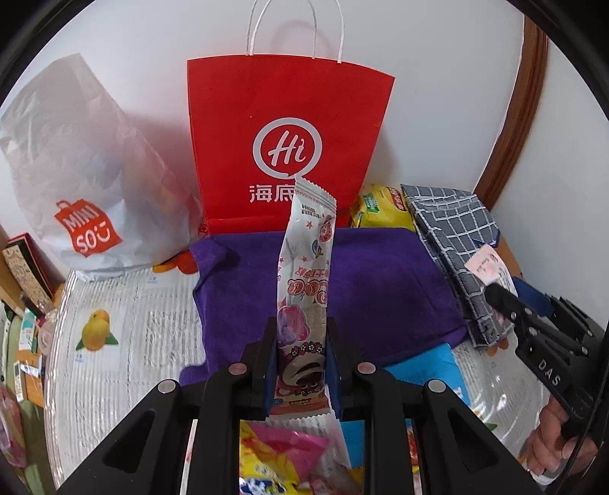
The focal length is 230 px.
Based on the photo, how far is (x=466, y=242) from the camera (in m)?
0.39

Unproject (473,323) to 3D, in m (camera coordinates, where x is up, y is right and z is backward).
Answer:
(-0.092, 0.270, -0.282)

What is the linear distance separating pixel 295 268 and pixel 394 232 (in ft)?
1.07

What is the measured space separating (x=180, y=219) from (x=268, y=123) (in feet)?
0.59

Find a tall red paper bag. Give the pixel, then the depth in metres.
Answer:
(289, 141), 0.248 metres

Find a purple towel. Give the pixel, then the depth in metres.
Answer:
(381, 289), 0.325 metres

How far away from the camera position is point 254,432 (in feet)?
0.59

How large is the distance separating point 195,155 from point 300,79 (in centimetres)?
14.7

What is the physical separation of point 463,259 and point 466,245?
2.20 inches

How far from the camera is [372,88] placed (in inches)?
7.86

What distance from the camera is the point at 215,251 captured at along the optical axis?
28.8 centimetres

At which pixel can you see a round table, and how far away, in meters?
[126, 343], 0.226 meters

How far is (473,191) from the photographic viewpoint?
1.717 ft

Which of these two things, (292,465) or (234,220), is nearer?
(292,465)

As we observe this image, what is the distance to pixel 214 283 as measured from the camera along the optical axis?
265 millimetres

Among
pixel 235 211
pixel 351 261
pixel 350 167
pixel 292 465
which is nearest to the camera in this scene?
pixel 292 465

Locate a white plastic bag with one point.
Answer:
(76, 182)

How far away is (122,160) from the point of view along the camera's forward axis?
0.584 ft

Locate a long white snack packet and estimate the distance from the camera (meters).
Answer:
(305, 274), 0.097 meters

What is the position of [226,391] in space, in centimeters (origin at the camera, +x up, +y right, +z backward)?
(-3.9, -2.3, -6.2)

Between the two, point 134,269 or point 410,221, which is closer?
point 134,269

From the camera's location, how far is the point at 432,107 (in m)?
0.33
